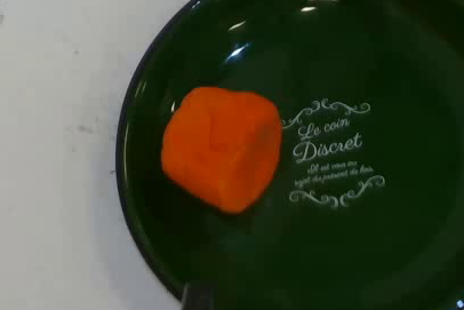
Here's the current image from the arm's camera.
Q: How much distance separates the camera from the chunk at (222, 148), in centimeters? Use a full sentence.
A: The z-distance from the camera to the chunk at (222, 148) is 34.3 cm.
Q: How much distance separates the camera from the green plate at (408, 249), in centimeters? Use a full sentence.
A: The z-distance from the camera to the green plate at (408, 249) is 36.2 cm.
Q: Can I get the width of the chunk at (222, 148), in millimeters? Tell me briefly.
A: For the chunk at (222, 148), the width is 66 mm.
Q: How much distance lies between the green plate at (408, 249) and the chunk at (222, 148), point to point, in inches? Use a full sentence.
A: In the real scene, the green plate at (408, 249) and the chunk at (222, 148) are separated by 4.4 in, point to point.
